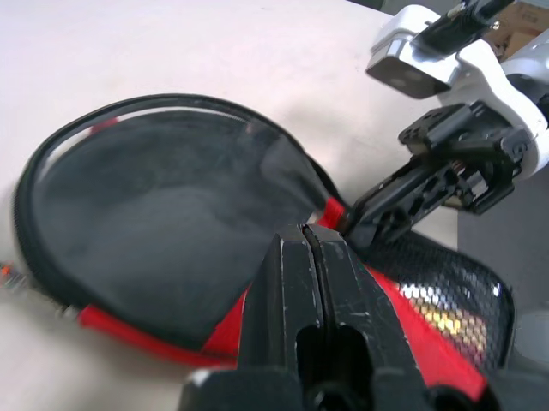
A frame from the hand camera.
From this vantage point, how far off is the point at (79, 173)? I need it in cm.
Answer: 18.9cm
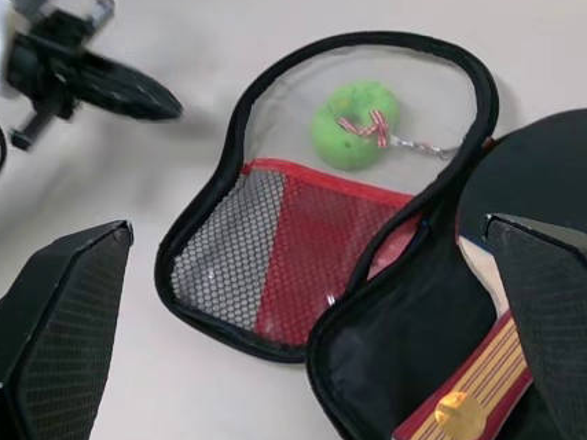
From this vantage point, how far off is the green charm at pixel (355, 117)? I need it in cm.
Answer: 38.2cm
